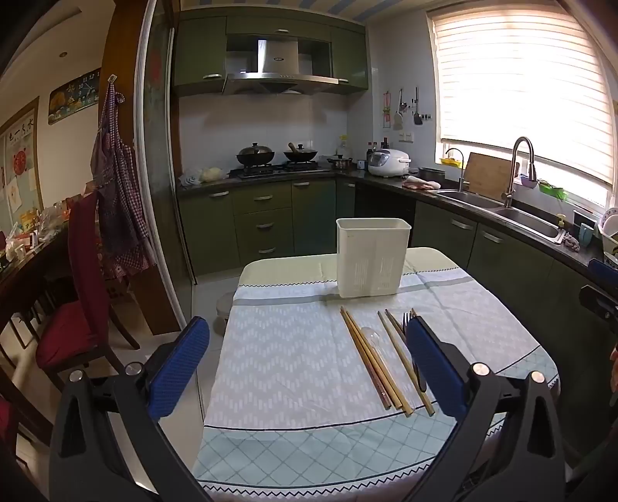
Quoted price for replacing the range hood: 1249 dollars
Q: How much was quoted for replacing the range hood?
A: 1249 dollars
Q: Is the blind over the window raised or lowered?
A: The blind is lowered over most of the window.
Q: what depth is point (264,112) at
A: 199 cm
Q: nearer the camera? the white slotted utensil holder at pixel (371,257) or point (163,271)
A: the white slotted utensil holder at pixel (371,257)
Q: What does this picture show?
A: A gripper with two open jaws faces a cloth-covered table holding a white container, chopsticks and other utensils, in a kitchen with dark green cabinets.
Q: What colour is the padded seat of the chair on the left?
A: The chair's seat is dark red.
